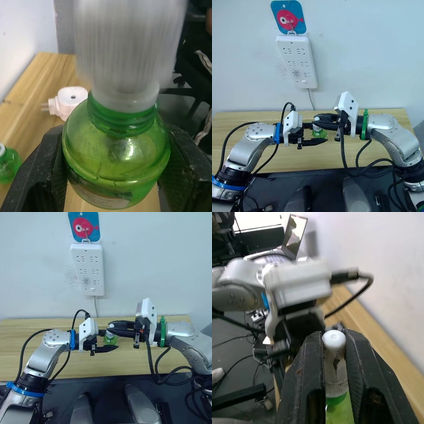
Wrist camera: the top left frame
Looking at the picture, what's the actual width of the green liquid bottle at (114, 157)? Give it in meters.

0.040 meters

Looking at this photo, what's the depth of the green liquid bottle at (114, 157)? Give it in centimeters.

6.3 centimeters

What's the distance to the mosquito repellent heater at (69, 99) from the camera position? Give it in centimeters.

33.0 centimeters

